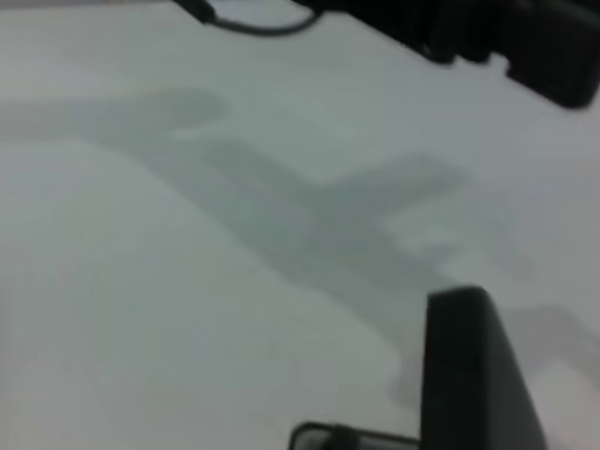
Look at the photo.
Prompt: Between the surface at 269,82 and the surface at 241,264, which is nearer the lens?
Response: Looks like the surface at 241,264.

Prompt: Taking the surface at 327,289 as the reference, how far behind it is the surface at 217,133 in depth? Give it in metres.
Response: Roughly 0.140 metres farther from the camera.

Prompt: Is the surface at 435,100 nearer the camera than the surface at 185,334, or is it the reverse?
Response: The surface at 185,334 sits closer.

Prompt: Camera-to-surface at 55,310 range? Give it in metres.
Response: The depth is 0.392 metres.

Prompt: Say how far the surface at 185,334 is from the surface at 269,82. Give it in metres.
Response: Close to 0.294 metres.

